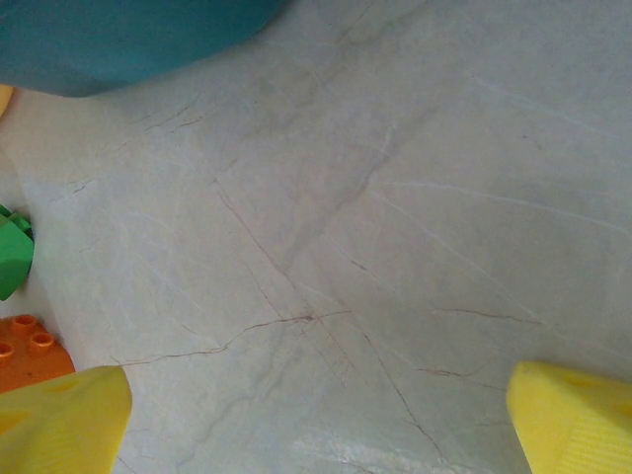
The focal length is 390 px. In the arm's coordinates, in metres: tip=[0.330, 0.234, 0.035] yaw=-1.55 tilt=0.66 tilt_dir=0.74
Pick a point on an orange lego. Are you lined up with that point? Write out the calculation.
Orange lego: at (30, 348)
Where the gripper would land if it went straight down: (353, 359)
Gap right in the image ≈ -0.151 m
Gap up in the image ≈ -0.011 m (as if seen from straight overhead; perspective puts the point's pixel above the landing spot)
Image right, in the arm's axes = (cos(yaw), sin(yaw)) = (cos(-1.55), sin(-1.55)) = (0.021, -1.000)
Image up, in the arm's axes = (-sin(yaw), cos(yaw)) = (1.000, 0.021)
Move = gap right × image right + gap up × image up = -0.151 × (0.021, -1.000) + (-0.011) × (1.000, 0.021) = (-0.014, 0.151) m
Target = tip + move = (0.330, 0.234) + (-0.014, 0.151) = (0.316, 0.385) m
Length of the move = √((-0.014)² + 0.151²) = 0.152 m
Lined up (within 0.02 m)? 0.152 ≥ 0.02, so no
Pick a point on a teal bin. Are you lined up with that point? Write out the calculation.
Teal bin: at (128, 39)
Where the gripper would land if it went straight down: (353, 359)
Gap right in the image ≈ -0.048 m
Gap up in the image ≈ 0.089 m
Image right, in the arm's axes = (cos(yaw), sin(yaw)) = (cos(-1.55), sin(-1.55)) = (0.021, -1.000)
Image up, in the arm's axes = (-sin(yaw), cos(yaw)) = (1.000, 0.021)
Move = gap right × image right + gap up × image up = -0.048 × (0.021, -1.000) + 0.089 × (1.000, 0.021) = (0.088, 0.050) m
Target = tip + move = (0.330, 0.234) + (0.088, 0.050) = (0.418, 0.284) m
Length of the move = √(0.088² + 0.050²) = 0.101 m
Lined up (within 0.02 m)? 0.101 ≥ 0.02, so no
